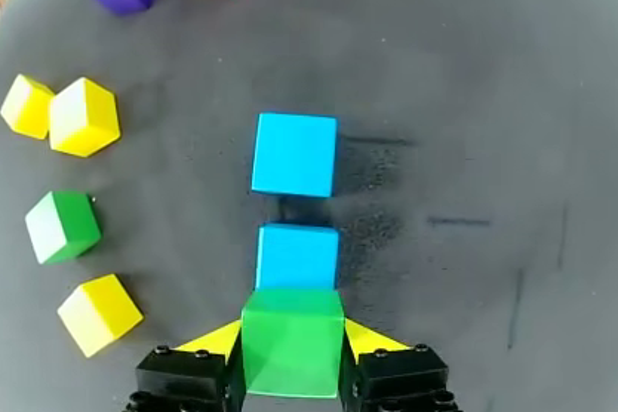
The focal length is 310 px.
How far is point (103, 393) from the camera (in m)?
0.150
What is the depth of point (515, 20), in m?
0.134
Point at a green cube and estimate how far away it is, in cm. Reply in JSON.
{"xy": [291, 328], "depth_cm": 8.5}
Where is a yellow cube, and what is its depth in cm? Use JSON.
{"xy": [101, 310], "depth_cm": 12.1}
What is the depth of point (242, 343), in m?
0.085
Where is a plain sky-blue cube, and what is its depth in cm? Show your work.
Position in the image: (295, 150)
Edge pixels: (291, 195), (298, 115)
Size in pixels = √((298 - 291)² + (195 - 115)²) = 80 px
Physical size ≈ 3.0 cm
Distance = focal length · physical size / size in pixels = 310 · 3.0 / 80 = 11.6 cm
